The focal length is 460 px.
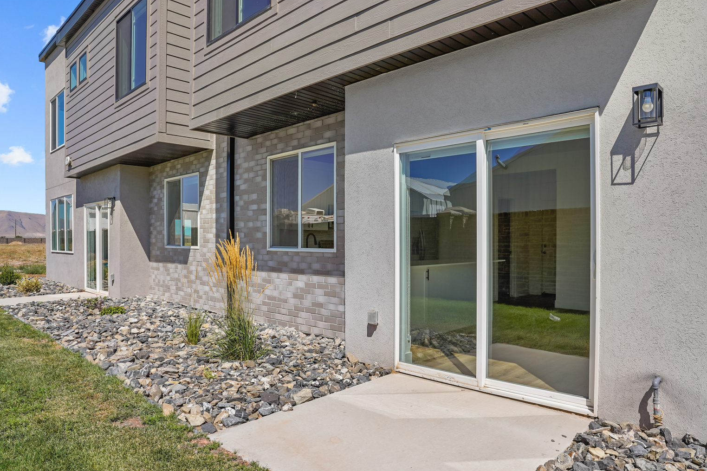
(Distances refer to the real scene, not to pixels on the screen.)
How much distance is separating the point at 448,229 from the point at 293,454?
234cm

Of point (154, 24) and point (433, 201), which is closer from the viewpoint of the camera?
point (433, 201)

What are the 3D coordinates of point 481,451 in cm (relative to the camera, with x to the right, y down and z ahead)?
(81, 138, 283)

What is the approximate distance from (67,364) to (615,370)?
17.8 ft

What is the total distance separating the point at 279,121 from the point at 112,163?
551cm

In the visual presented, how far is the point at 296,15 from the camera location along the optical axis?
17.3ft

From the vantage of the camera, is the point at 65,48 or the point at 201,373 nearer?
the point at 201,373

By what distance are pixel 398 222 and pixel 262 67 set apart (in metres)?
2.64

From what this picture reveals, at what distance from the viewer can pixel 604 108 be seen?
3115 mm

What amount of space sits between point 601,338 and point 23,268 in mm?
20705

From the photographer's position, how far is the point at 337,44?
187 inches

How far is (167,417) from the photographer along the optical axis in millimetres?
3664

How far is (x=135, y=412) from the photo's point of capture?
12.5ft

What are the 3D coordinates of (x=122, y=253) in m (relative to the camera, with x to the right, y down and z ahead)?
(-4.83, 0.40, 10.29)

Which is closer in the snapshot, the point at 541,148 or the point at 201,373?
the point at 541,148

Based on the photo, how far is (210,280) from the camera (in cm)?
847

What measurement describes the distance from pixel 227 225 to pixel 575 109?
6.07 metres

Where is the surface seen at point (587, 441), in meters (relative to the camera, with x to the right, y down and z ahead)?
(1.50, 1.32, 2.78)

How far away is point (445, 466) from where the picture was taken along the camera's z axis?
2.69m

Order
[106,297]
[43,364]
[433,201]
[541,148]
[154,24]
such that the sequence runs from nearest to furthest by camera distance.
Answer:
[541,148] < [433,201] < [43,364] < [154,24] < [106,297]

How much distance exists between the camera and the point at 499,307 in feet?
13.1

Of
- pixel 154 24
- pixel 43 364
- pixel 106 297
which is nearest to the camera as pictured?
pixel 43 364

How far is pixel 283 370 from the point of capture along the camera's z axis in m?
4.76
